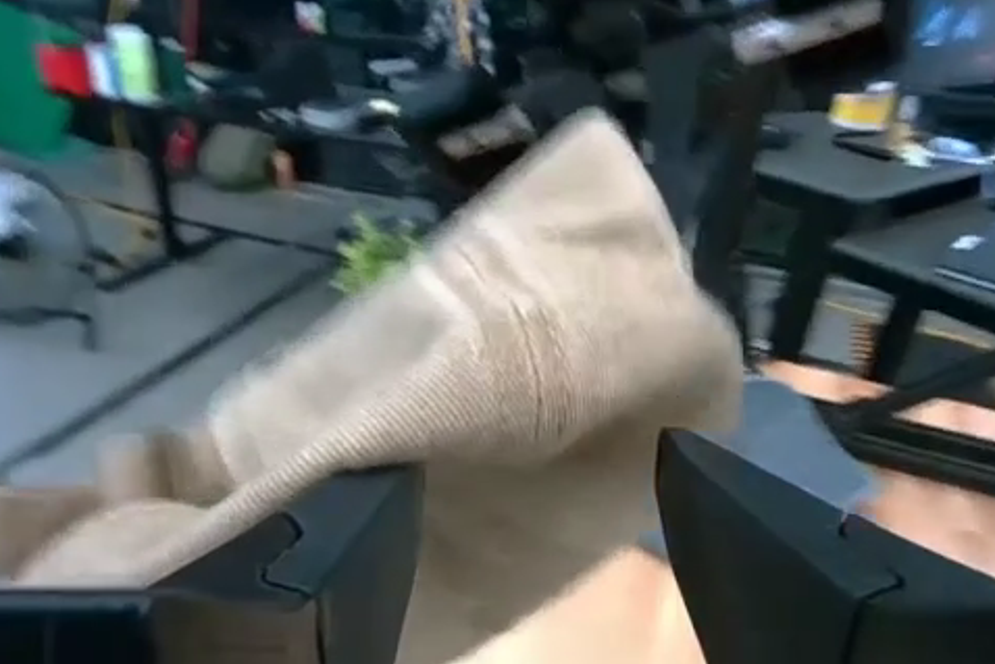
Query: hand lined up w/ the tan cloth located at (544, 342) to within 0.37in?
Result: Nope.
